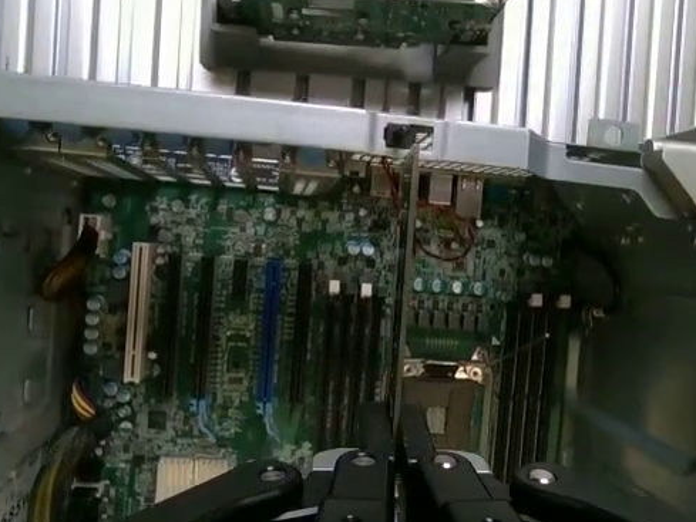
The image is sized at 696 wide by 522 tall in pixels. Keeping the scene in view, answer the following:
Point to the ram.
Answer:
[400,272]

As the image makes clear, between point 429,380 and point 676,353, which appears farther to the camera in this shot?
point 429,380

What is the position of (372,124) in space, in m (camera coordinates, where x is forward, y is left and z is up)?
(0.218, -0.009, 0.053)

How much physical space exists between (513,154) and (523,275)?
176 millimetres

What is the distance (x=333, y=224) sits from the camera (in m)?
0.370

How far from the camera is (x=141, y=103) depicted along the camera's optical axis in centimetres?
20.5

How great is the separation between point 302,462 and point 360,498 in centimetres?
29.2

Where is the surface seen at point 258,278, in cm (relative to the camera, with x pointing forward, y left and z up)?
(36.4, 5.8, -1.1)

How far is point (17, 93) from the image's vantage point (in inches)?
7.86

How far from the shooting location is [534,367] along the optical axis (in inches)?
15.29

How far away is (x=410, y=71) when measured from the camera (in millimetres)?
391

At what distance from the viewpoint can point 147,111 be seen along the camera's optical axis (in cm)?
20.6

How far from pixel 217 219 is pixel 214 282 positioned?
0.040 metres

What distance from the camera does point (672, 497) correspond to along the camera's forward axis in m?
0.282

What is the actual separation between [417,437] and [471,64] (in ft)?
1.041

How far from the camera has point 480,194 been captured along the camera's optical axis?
0.362 metres

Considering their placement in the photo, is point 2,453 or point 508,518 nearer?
point 508,518

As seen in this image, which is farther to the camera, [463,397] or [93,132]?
[463,397]
